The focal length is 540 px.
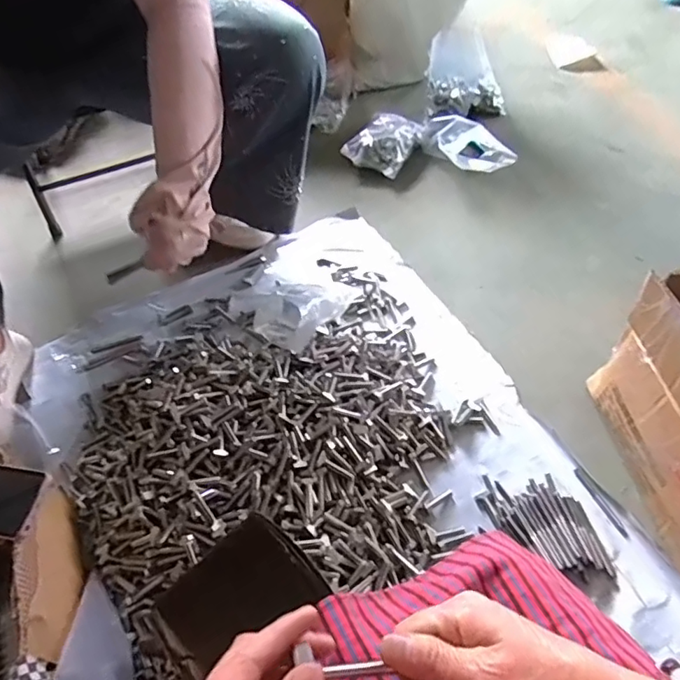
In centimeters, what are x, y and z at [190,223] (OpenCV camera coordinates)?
(-21.3, -16.6, 77.5)

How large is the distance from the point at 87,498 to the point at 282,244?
601 mm

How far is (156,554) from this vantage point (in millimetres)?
684

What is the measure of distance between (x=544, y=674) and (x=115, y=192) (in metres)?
1.295

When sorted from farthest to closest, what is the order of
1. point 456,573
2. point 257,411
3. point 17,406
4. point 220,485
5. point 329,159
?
point 329,159 → point 17,406 → point 257,411 → point 220,485 → point 456,573

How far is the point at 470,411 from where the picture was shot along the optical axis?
0.851 m

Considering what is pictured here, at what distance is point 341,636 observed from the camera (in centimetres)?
36.0

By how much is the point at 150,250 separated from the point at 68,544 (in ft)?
1.372

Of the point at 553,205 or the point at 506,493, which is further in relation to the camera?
the point at 553,205

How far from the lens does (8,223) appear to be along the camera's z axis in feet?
3.821

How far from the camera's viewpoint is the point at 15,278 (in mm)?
1124

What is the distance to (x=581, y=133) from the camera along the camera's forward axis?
4.375 ft

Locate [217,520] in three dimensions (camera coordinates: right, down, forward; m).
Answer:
(-0.157, 0.232, 0.698)

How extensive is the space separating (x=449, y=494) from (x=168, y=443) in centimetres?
40.6

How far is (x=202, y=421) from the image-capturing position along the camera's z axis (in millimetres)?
783

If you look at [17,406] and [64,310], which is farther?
[64,310]

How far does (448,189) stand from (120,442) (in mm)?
856

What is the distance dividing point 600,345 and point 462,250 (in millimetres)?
347

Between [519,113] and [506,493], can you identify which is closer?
[506,493]

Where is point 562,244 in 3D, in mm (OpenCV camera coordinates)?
(406, -174, 994)

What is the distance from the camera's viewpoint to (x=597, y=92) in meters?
1.337

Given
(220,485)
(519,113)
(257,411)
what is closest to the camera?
(220,485)

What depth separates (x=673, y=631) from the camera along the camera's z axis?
0.666 metres
